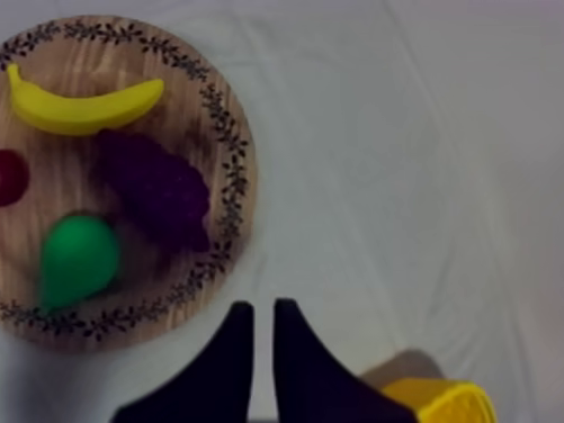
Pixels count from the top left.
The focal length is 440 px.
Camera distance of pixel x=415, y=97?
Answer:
49.4 cm
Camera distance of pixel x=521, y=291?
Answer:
51.2 cm
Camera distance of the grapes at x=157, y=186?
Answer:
32.9 cm
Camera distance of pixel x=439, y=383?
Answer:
37.4 cm
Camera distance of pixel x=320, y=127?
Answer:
44.0 cm
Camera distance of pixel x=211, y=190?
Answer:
38.6 cm
